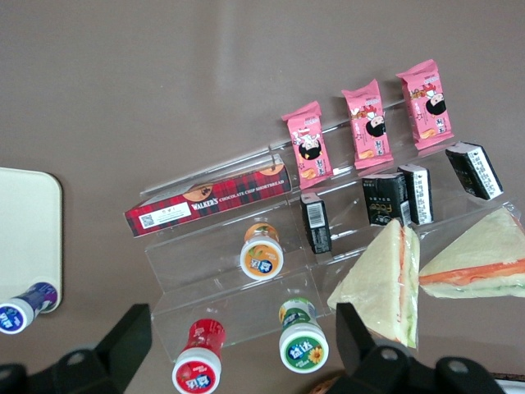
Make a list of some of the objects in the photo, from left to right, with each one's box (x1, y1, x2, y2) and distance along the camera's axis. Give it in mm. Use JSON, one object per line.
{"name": "white tray", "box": [0, 167, 62, 309], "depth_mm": 568}
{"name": "blue labeled bottle", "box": [0, 282, 58, 335], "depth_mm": 505}
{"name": "red plaid cookie box", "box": [125, 160, 291, 237], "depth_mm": 446}
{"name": "orange labeled bottle", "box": [240, 222, 284, 281], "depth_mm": 400}
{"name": "pink snack packet", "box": [282, 101, 333, 190], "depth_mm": 469}
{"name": "small black box", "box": [301, 193, 331, 254], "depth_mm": 414}
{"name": "triangular sandwich", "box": [327, 220, 419, 347], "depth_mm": 358}
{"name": "pink snack packet", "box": [342, 80, 393, 169], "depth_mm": 464}
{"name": "small black box", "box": [363, 172, 411, 226], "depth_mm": 420}
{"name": "pink snack packet", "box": [397, 59, 454, 150], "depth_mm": 459}
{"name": "small black box", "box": [398, 164, 433, 225], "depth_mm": 408}
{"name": "triangular sandwich", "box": [419, 208, 525, 298], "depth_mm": 353}
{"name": "small black box", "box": [445, 142, 504, 200], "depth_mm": 406}

